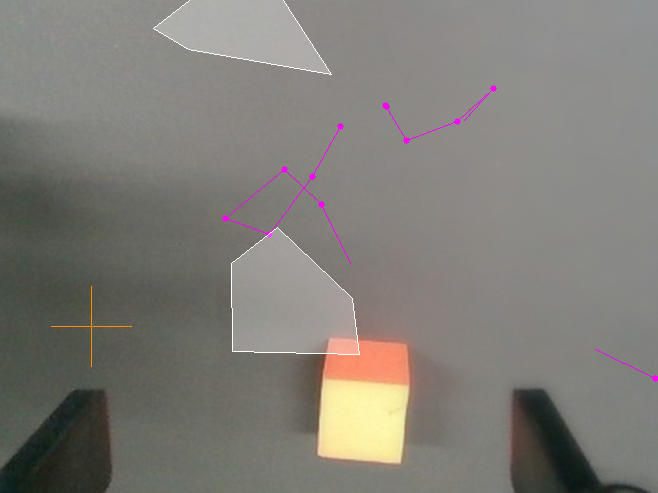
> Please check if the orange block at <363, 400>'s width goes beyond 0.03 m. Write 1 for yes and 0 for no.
1
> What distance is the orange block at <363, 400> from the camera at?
That's 0.470 m.
